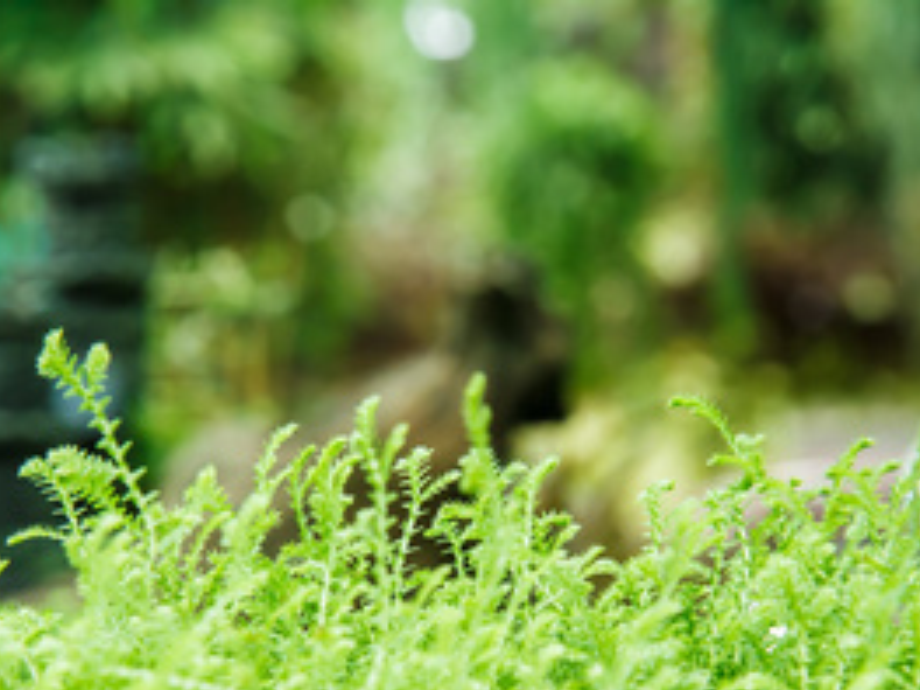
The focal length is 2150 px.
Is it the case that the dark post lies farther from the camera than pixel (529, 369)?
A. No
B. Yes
B
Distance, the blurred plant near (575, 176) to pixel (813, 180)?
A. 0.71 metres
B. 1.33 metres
A
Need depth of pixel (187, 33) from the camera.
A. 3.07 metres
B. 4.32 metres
B
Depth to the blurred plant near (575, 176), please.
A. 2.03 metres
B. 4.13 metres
B
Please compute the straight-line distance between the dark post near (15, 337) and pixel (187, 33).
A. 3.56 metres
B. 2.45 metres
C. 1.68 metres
C
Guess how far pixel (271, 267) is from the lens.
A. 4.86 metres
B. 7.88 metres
A
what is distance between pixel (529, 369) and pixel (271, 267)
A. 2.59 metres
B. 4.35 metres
A
